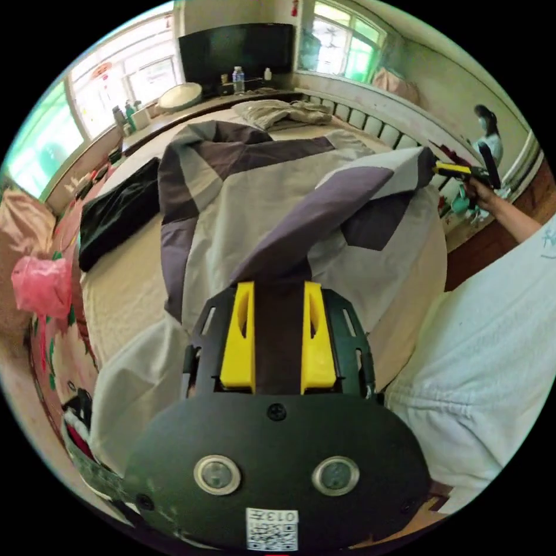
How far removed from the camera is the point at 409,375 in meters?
0.184

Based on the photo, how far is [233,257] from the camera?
229mm

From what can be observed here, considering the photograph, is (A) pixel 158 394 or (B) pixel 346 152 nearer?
(A) pixel 158 394

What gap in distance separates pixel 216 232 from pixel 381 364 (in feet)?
1.092

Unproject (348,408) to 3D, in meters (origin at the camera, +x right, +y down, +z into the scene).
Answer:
(0.024, 0.045, 0.043)

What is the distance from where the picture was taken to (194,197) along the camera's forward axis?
27.5 cm

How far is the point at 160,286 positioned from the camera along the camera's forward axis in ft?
0.805

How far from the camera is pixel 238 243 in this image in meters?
0.240

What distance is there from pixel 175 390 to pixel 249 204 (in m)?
0.296

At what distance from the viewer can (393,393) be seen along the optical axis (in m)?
0.187

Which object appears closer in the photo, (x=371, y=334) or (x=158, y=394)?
(x=158, y=394)

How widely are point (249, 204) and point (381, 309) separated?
0.282 m

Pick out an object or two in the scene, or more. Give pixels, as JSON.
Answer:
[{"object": "pink plastic bag", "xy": [38, 285]}, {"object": "black garment", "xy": [114, 218]}]

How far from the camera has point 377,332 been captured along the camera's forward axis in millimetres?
221

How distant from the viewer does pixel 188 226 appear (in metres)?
0.263

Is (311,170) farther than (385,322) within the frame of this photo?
Yes

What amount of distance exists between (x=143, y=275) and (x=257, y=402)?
0.326 metres

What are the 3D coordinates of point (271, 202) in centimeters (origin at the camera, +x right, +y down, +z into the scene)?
(-1.2, -13.7, 28.4)
